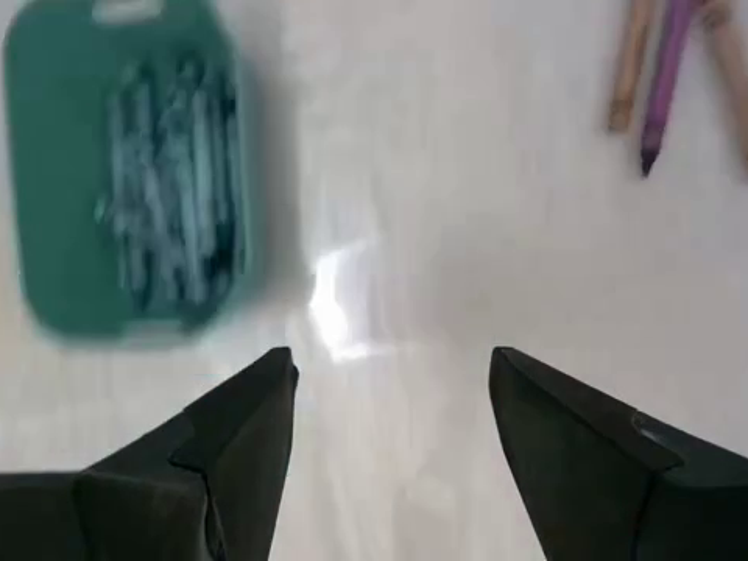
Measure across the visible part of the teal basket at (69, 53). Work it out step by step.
True span ≈ 10.8 cm
Opposite edges: (12, 172), (255, 161)
Span in the image = √((255 - 12)² + (172 - 161)²) = 243 px
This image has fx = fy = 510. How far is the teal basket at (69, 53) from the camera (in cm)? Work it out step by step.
Depth = focal length × true span / span in the image = 510 × 10.8 / 243 = 22.7 cm
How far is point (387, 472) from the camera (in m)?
0.244
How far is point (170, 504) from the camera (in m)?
0.051
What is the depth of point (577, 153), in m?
0.227
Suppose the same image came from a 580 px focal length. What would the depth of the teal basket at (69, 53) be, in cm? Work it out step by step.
Depth = focal length × true span / span in the image = 580 × 10.8 / 243 = 25.8 cm
